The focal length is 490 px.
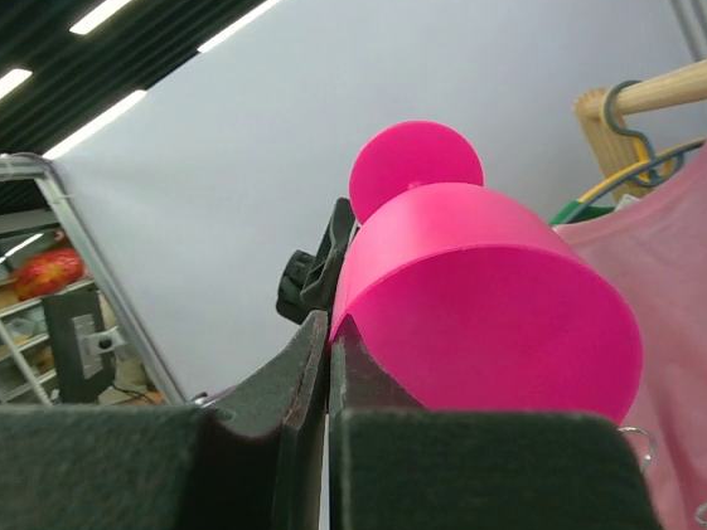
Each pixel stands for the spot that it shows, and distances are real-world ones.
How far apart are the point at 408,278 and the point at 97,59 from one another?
332.3cm

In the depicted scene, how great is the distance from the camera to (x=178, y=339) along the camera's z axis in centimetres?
93.4

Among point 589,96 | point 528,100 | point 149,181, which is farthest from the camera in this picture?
point 149,181

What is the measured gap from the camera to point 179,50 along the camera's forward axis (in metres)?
3.227

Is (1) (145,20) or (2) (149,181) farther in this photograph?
(1) (145,20)

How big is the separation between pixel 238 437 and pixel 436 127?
234 millimetres

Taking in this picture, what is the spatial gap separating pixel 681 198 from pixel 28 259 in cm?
450.8

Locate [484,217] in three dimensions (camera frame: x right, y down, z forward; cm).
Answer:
(3.4, -1.2, 12.7)

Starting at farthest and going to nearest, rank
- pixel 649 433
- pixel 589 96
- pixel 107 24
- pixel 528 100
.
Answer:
pixel 107 24, pixel 528 100, pixel 589 96, pixel 649 433

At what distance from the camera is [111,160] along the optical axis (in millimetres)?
875

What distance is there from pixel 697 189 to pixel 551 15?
33.4 centimetres

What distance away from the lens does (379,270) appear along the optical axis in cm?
11.9

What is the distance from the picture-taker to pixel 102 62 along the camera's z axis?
9.565 feet

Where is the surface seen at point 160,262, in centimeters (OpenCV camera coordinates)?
(-35.6, -0.5, 90.2)

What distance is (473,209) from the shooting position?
0.438ft

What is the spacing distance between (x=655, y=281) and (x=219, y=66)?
2.287 ft

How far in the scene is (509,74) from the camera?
71.2 centimetres

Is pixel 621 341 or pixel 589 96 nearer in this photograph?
pixel 621 341

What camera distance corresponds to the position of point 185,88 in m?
0.816

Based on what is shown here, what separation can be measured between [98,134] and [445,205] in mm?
901

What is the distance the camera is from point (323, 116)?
781 millimetres

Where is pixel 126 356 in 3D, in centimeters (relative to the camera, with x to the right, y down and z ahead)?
(-44.2, 17.9, 95.2)

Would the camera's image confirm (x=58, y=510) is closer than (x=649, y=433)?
Yes
